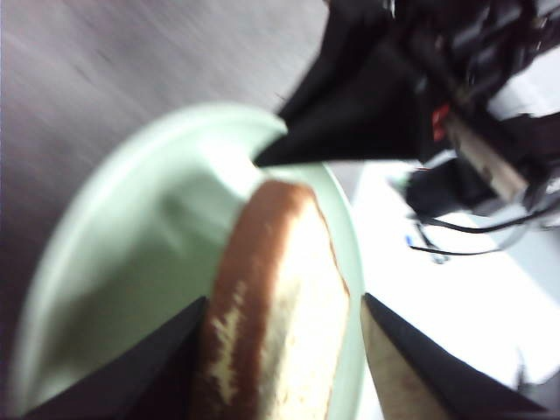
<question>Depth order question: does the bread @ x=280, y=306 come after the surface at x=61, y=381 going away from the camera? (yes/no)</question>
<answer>No</answer>
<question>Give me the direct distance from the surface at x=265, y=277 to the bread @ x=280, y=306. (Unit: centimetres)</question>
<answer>0.9 cm</answer>
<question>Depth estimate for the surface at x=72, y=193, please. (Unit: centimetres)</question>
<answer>26.1 cm</answer>
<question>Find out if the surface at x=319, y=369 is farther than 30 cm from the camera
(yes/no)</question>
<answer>No</answer>
